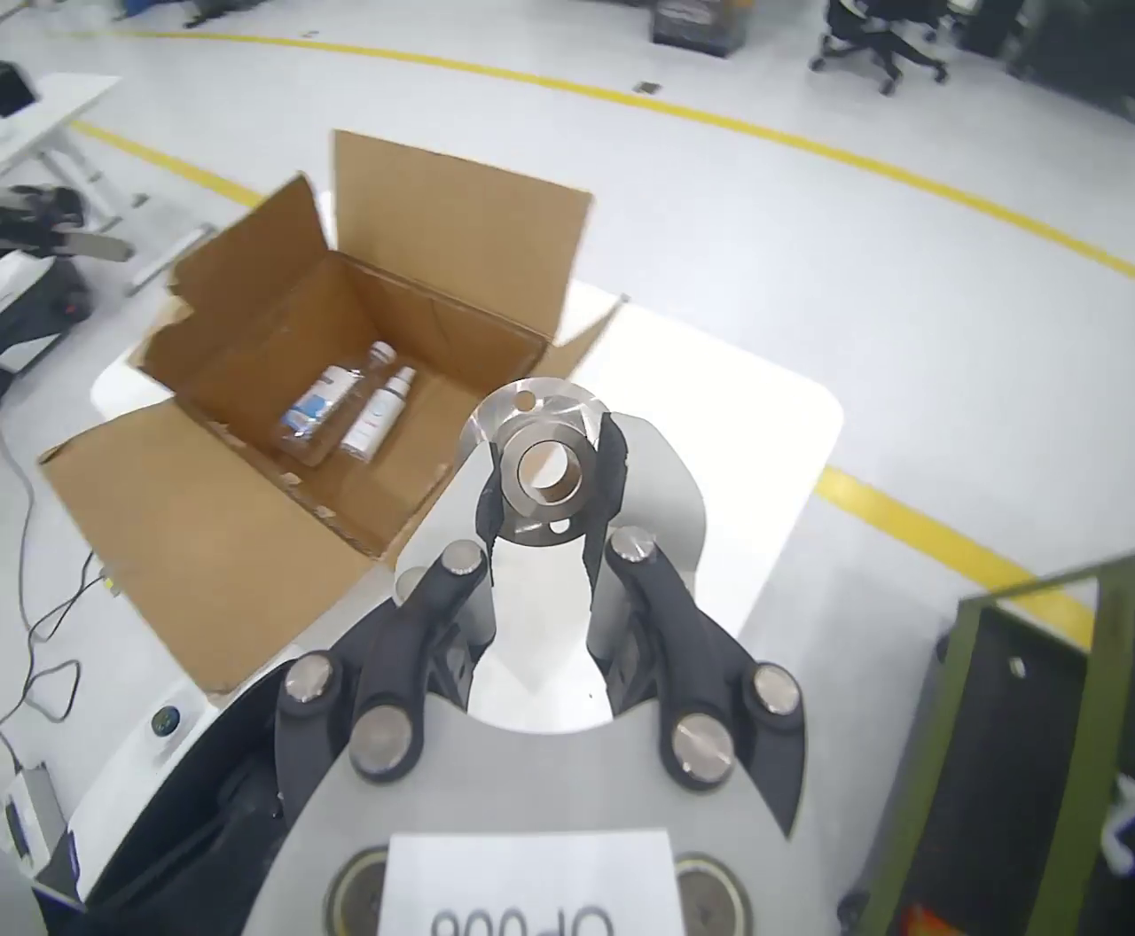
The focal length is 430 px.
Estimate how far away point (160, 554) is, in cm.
28.6
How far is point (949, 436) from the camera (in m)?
1.120
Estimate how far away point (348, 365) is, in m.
0.543
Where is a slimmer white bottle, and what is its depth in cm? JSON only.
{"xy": [377, 417], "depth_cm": 51.9}
